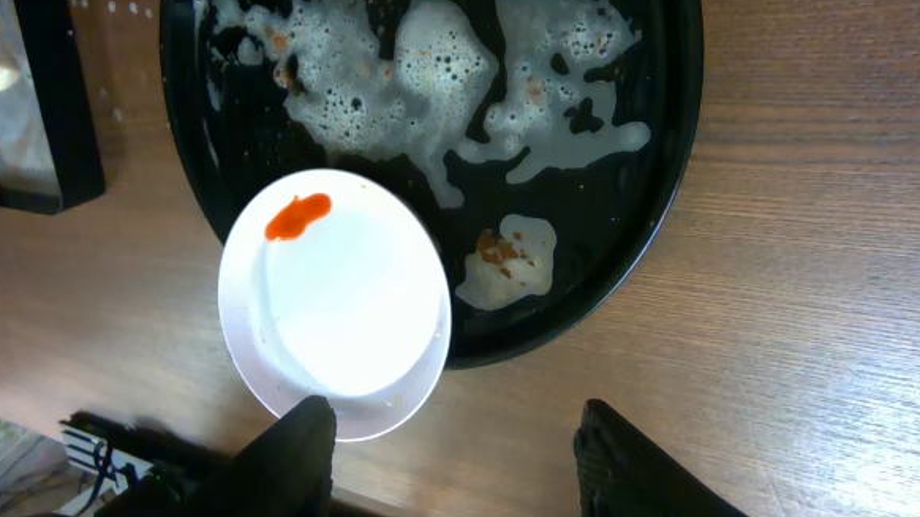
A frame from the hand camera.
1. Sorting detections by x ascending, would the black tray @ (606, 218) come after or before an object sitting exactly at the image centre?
after
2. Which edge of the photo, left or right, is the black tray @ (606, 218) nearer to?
right
